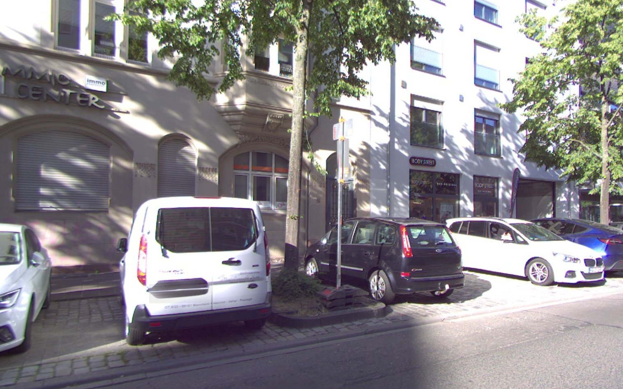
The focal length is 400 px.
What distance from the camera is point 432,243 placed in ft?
23.6

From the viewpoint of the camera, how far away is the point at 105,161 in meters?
11.1

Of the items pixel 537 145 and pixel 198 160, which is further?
pixel 537 145

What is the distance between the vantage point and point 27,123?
10.1 metres

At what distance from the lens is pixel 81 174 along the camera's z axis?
1079 centimetres

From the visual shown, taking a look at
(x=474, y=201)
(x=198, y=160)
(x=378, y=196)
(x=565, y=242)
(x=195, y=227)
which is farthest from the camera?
(x=474, y=201)

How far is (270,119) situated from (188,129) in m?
2.38

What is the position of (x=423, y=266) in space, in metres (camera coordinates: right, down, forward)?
(2.02, 1.25, 7.15)

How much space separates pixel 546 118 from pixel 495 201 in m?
4.60

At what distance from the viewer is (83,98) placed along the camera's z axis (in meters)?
10.5

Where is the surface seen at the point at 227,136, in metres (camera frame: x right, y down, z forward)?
(-2.53, -1.67, 12.30)

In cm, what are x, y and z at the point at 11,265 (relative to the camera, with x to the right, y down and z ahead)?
(-366, 84, 502)

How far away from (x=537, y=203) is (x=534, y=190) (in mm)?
730

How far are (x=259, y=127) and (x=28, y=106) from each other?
5.80 meters

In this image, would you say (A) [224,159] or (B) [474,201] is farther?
(B) [474,201]

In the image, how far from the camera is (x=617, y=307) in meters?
6.63

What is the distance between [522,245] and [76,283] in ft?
34.9

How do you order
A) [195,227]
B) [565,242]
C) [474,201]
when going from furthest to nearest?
[474,201]
[565,242]
[195,227]

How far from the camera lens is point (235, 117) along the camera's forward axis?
39.7ft

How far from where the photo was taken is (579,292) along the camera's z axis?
8.42 metres

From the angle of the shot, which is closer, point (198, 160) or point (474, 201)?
point (198, 160)

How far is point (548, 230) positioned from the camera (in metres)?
10.8

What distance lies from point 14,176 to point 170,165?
11.8 feet
